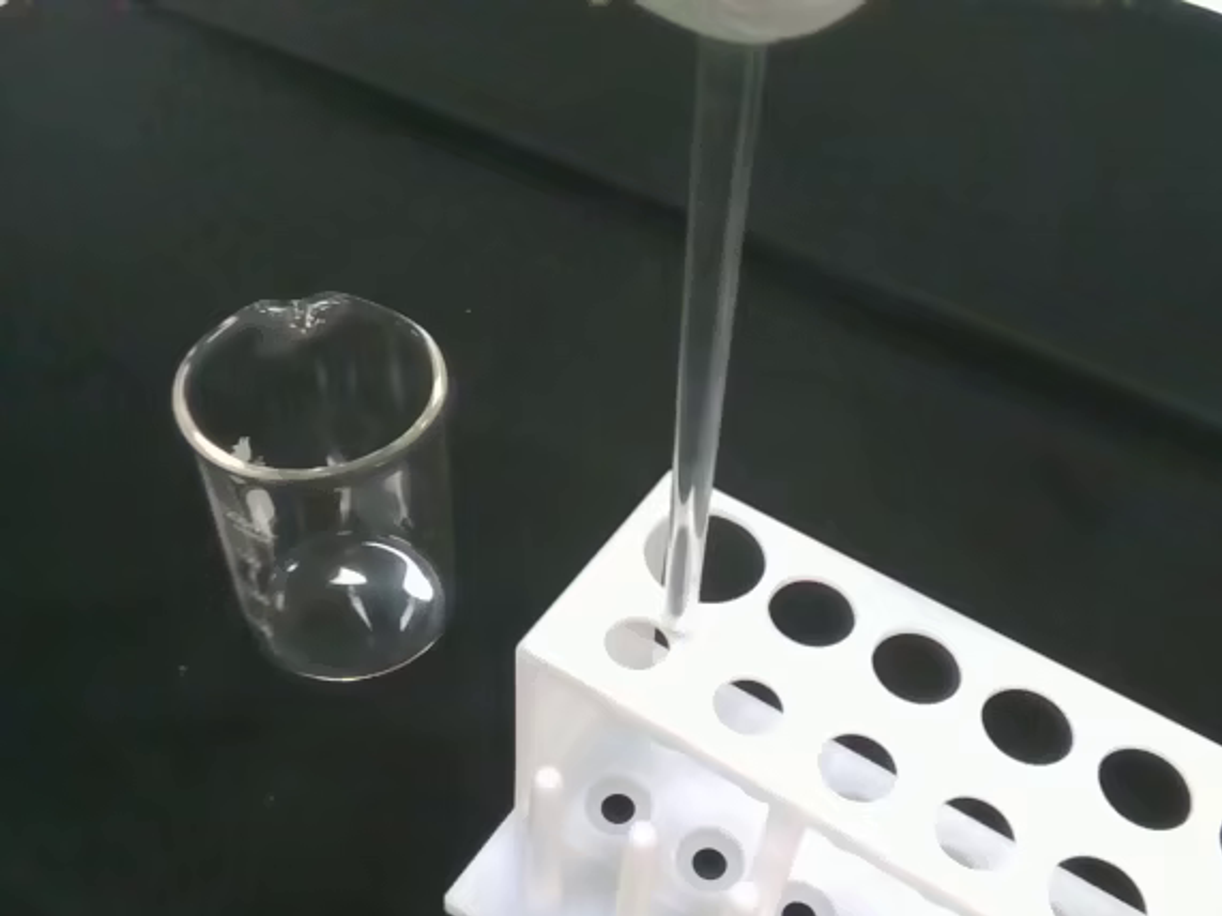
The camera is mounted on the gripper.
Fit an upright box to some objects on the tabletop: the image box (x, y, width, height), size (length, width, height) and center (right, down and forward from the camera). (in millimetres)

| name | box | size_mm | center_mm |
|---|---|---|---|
| glass beaker | [173, 293, 279, 388] | [68, 66, 100] | [-80, 14, 386] |

